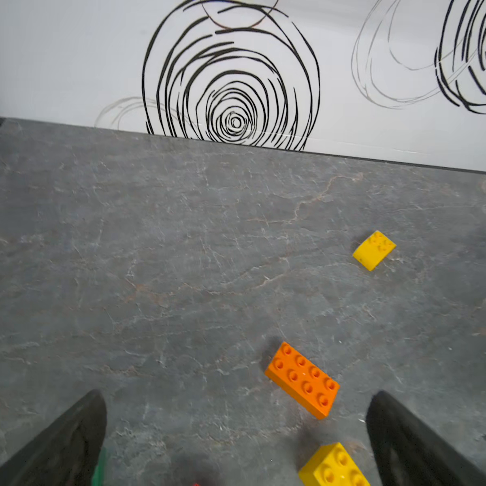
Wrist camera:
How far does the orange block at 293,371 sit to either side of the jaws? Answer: right by 5 centimeters
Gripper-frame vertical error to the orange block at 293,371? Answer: down by 13 centimeters
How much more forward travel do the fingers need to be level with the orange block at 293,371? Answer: around 12 centimeters
